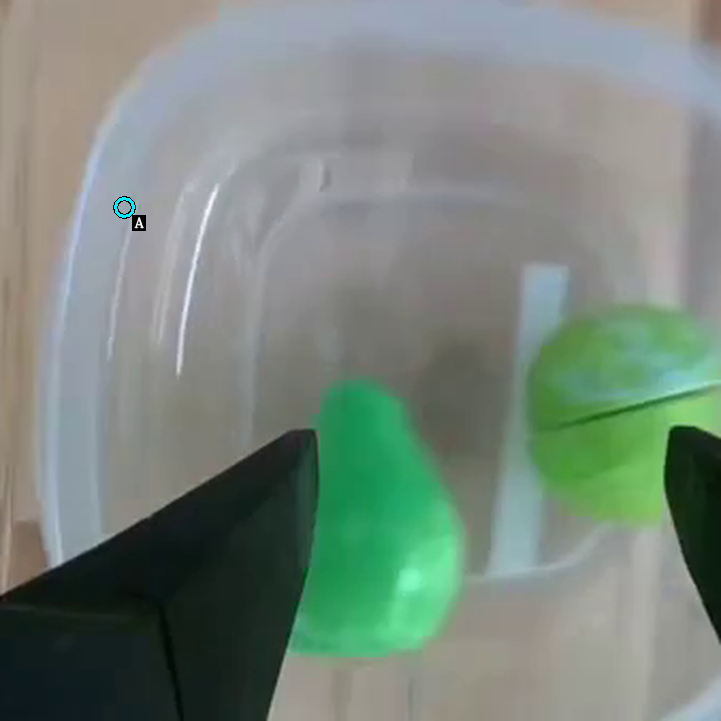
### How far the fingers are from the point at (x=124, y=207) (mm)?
It's 125 mm.

